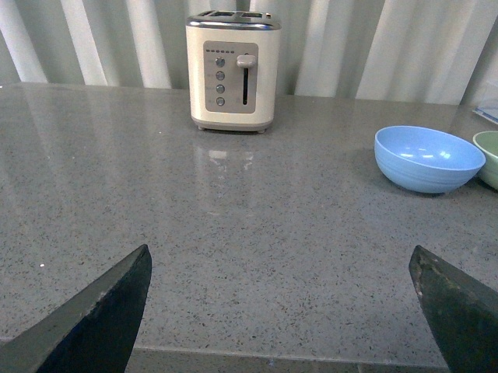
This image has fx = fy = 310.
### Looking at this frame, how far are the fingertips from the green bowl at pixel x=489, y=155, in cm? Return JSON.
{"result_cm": 42.1}

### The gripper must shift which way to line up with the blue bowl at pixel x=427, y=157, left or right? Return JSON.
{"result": "right"}

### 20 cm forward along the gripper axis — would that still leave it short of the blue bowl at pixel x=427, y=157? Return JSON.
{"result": true}

